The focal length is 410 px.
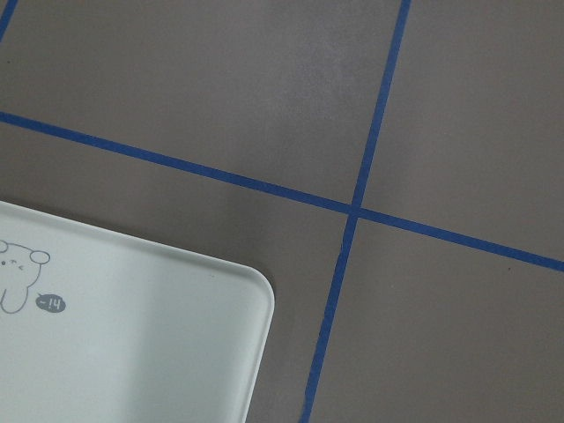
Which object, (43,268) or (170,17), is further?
(170,17)

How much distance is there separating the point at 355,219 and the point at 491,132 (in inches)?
6.74

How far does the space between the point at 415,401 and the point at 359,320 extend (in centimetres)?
9.1

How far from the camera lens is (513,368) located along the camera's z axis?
0.393 meters

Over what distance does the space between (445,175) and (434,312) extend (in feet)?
0.451

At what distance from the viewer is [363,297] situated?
39.6 centimetres

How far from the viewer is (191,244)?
39.7 cm

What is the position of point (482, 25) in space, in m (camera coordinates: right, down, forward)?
(0.217, -0.199, 0.438)

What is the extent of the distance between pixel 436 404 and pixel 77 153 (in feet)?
1.396

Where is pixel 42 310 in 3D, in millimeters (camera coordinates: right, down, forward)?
(-225, 95, 381)

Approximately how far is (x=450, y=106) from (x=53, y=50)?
1.363 ft

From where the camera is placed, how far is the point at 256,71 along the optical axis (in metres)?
0.422

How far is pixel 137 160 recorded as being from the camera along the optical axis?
40.5cm

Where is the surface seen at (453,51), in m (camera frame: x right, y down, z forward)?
(0.183, -0.169, 0.433)

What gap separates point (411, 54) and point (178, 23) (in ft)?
0.815

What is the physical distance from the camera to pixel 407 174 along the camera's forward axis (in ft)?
1.358

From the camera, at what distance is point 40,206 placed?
39.5 centimetres

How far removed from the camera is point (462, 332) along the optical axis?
395mm

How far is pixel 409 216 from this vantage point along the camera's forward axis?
0.408 meters

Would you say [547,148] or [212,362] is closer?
[212,362]

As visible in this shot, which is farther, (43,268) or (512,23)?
(512,23)
